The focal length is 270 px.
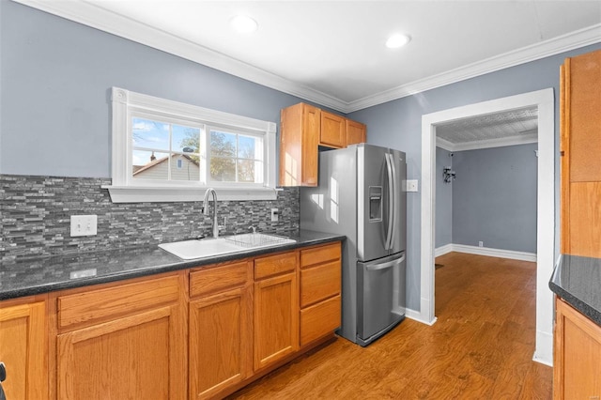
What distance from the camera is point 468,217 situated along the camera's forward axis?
618cm

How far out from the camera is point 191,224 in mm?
2166

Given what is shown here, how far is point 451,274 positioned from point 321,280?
326cm

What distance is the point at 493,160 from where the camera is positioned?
19.2 ft

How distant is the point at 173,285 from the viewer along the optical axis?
147 cm

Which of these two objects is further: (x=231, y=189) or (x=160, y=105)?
(x=231, y=189)

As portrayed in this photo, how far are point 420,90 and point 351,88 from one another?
0.71 metres

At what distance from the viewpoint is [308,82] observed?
2.87 meters

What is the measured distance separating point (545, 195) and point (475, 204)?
438 cm

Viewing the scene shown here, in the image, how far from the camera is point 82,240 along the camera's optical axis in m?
1.68

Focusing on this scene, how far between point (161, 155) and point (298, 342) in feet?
5.89

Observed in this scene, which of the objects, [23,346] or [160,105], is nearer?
[23,346]

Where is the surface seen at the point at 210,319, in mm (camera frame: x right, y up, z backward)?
(-530, -708, -1624)

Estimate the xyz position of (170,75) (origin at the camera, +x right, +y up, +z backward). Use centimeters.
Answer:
(-99, 95, -209)

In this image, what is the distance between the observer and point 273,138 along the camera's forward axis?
275 cm

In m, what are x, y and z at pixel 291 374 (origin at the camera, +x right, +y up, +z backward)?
(-0.07, -1.28, -2.01)

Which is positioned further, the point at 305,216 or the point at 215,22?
the point at 305,216

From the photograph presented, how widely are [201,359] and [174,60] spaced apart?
2.09m

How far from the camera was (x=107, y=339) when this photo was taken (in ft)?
4.21

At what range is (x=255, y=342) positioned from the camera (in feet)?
6.03

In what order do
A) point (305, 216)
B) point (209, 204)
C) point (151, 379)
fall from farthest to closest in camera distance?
point (305, 216), point (209, 204), point (151, 379)

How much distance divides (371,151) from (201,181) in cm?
150

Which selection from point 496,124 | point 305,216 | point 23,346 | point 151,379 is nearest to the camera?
point 23,346
